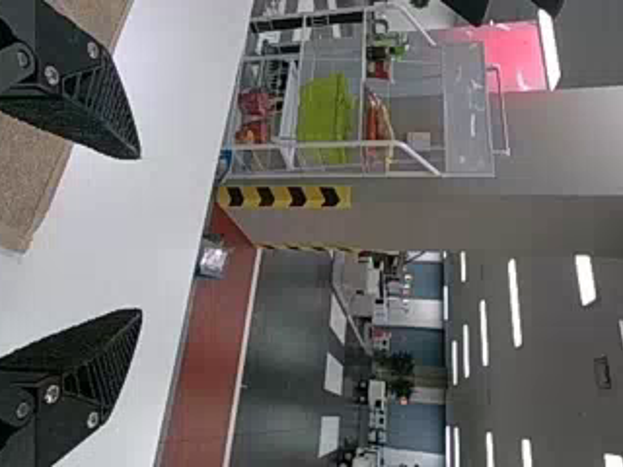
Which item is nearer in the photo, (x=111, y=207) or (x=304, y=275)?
(x=111, y=207)

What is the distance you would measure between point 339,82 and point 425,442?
39.601 feet

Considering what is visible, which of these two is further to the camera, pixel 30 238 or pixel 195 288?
pixel 195 288

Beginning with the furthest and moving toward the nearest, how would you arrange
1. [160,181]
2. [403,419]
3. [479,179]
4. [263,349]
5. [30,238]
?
[403,419] → [263,349] → [479,179] → [160,181] → [30,238]

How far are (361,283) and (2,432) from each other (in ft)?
24.29

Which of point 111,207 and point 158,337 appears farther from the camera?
point 158,337

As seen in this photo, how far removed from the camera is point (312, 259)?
5397 millimetres

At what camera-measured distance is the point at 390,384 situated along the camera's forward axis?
12533 millimetres

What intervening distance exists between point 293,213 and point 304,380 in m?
3.13

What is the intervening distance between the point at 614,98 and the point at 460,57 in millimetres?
958

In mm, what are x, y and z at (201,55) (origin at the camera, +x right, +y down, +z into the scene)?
(-161, -260, 609)

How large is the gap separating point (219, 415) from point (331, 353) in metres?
4.35

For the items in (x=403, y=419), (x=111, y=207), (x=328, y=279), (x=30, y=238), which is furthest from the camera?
(x=403, y=419)

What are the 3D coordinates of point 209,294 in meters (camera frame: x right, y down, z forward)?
(-0.640, 0.383, 2.619)

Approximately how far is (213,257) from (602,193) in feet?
6.42

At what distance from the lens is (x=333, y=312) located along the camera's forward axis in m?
7.07

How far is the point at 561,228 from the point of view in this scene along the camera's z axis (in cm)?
241.6

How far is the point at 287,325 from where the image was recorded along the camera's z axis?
4.27m

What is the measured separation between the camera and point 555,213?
2275mm

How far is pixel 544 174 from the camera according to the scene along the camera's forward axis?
2.18 metres

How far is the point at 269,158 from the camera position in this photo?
90.11 inches

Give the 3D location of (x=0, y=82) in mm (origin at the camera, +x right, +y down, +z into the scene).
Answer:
(-89, -43, 117)

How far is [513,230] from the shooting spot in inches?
99.01
